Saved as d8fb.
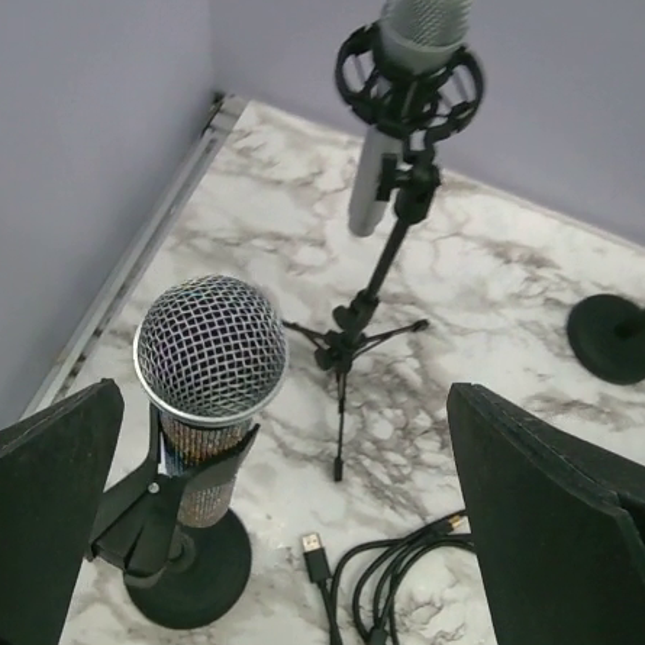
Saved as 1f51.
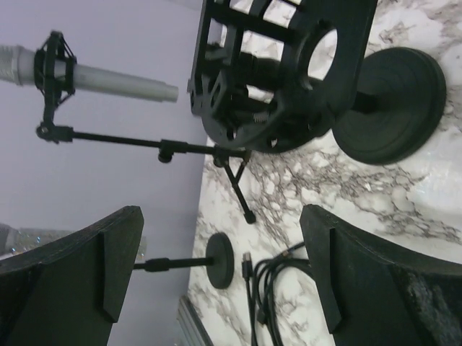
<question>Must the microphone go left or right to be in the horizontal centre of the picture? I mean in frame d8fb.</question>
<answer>left</answer>
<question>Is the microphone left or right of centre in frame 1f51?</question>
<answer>left</answer>
